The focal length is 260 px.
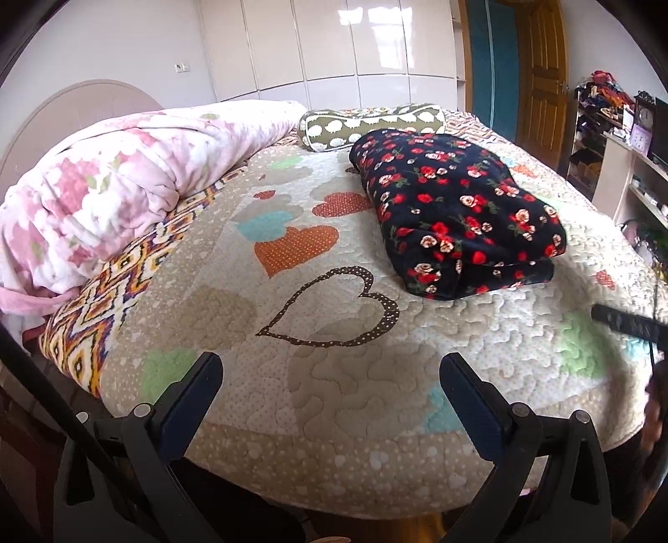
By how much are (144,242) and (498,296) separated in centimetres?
60.1

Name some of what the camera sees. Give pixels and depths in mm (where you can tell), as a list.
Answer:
- quilted bed (334,376): 194 mm
- wooden door (543,75)
- rolled pink floral duvet (125,188): 383 mm

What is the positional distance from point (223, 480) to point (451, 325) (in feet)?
0.763

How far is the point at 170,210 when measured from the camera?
1.716 feet

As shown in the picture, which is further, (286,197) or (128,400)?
(286,197)

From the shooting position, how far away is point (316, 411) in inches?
6.83

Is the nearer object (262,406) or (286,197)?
(262,406)

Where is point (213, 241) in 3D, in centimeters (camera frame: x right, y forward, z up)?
(-18.6, 37.0, 5.7)

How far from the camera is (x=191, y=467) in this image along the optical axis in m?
0.142

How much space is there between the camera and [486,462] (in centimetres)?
12.5

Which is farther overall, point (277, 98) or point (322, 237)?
point (277, 98)

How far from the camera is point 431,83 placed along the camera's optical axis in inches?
63.95

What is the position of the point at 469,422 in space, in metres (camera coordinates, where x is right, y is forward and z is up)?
(0.051, 0.075, -0.054)

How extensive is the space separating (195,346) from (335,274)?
0.169 m

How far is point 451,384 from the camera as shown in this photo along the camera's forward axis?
94mm

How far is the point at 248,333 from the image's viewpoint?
234 millimetres

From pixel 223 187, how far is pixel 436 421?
2.152 ft

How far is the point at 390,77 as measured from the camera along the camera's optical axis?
1.640 metres
